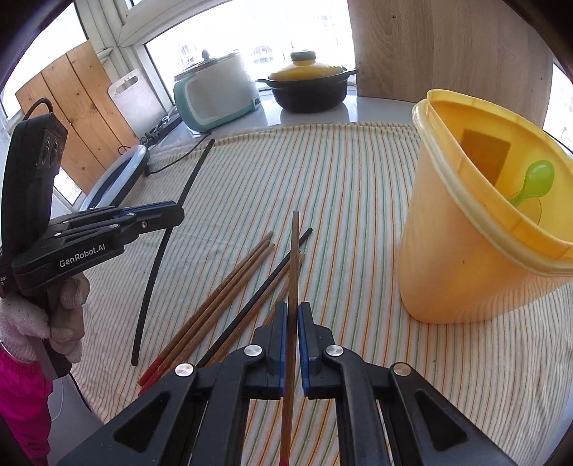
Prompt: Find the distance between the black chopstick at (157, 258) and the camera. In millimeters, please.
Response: Approximately 234mm

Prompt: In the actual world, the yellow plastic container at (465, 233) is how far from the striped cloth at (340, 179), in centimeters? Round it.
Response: Approximately 20cm

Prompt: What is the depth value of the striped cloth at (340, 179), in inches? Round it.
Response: Approximately 10in

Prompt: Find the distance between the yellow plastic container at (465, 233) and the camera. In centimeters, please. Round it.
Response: Approximately 6cm

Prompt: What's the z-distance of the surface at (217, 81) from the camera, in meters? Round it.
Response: Approximately 0.32m

